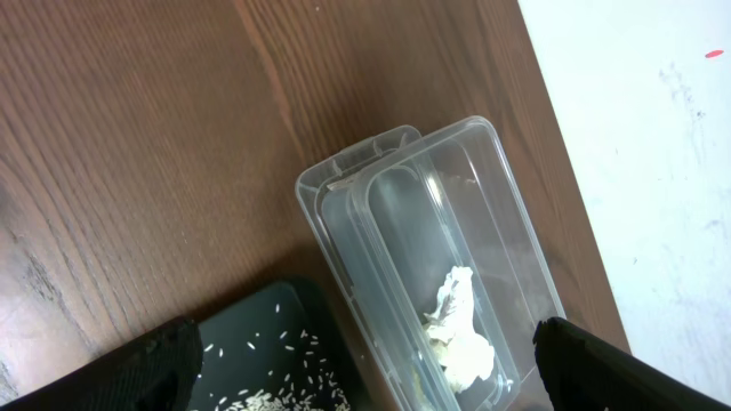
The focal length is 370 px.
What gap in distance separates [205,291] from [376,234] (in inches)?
5.73

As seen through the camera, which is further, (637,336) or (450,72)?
(637,336)

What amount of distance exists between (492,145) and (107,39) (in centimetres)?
29.3

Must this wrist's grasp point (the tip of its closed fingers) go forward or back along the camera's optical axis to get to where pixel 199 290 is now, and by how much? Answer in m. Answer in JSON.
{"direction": "forward", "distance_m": 0.184}

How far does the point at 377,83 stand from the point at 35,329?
1.067 feet

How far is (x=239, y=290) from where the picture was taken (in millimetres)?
293

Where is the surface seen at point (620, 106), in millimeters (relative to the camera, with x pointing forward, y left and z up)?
(432, -297, 118)

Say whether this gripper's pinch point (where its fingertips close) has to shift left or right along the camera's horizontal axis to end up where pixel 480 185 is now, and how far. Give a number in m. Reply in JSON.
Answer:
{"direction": "right", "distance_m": 0.098}

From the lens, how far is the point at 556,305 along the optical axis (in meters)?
0.329

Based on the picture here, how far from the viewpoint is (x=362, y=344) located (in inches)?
13.41

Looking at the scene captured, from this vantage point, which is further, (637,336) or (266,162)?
(637,336)

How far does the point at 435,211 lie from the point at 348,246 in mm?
113

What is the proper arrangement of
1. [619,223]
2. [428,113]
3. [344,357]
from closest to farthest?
[344,357] → [428,113] → [619,223]

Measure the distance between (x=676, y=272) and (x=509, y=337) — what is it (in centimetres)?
24.0

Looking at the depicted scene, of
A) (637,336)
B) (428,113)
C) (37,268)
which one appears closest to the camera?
(37,268)

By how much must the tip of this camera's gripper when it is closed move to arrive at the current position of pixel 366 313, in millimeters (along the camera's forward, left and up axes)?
(240, 1, -62)

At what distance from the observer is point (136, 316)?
25.9cm

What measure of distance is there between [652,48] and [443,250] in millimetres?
306

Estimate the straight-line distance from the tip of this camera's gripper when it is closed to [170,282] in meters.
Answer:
0.228

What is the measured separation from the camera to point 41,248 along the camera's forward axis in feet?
0.776

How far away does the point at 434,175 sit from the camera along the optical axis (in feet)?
1.216

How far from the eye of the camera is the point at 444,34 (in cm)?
41.1

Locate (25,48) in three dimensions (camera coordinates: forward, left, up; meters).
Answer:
(0.238, 0.221, 0.102)

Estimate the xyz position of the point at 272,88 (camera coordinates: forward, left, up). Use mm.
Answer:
(316, 82, 101)

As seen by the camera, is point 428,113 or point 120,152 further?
point 428,113

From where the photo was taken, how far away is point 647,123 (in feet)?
1.371

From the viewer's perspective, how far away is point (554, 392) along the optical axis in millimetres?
87
